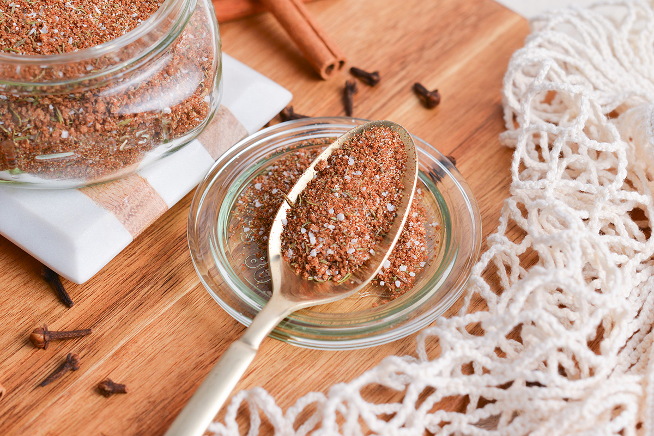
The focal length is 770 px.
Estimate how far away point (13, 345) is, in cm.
22.1
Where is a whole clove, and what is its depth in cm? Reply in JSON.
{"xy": [53, 335], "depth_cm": 22.0}
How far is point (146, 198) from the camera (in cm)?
24.1
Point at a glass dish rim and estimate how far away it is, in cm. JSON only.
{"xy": [318, 328], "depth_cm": 21.7}
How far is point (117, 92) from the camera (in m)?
0.22
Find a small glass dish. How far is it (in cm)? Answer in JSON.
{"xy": [353, 311], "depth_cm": 22.6}
